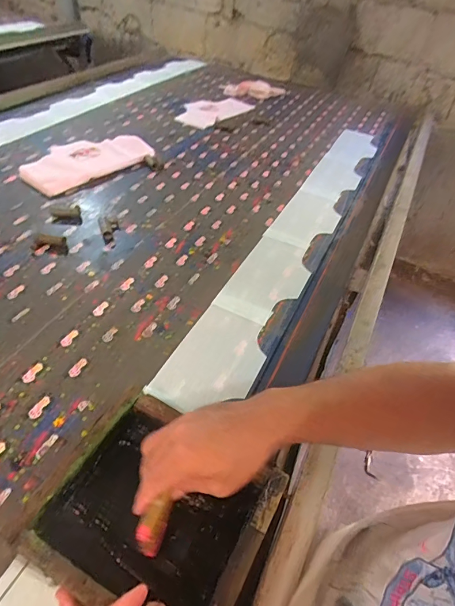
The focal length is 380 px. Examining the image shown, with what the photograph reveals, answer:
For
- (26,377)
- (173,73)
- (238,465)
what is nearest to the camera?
(238,465)

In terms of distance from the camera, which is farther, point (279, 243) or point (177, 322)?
point (279, 243)

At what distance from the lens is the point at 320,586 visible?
1.148ft

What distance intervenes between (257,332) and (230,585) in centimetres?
37.0

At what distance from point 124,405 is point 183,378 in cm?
10.7

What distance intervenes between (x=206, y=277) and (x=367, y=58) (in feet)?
7.240

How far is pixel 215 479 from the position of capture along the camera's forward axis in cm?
35.2

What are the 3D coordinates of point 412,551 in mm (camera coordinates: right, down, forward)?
(156, 209, 307)

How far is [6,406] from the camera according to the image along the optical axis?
53.5 cm

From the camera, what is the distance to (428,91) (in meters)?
2.199

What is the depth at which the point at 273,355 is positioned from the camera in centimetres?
62.9

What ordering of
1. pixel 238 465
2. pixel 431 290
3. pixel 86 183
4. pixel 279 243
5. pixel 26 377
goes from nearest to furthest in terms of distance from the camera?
pixel 238 465, pixel 26 377, pixel 279 243, pixel 86 183, pixel 431 290

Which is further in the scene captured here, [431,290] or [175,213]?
[431,290]

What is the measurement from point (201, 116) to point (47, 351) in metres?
1.107

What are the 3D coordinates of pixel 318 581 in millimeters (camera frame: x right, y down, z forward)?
(89, 271, 357)

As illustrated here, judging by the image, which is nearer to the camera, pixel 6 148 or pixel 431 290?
pixel 6 148

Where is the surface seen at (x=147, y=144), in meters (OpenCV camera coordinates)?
(-0.231, -0.462, 1.129)

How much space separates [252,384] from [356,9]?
93.85 inches

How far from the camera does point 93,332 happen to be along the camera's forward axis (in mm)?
639

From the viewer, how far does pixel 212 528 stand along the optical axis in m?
0.437

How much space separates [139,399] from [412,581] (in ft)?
1.158

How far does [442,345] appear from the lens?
2.029 metres

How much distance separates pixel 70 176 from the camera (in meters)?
1.003
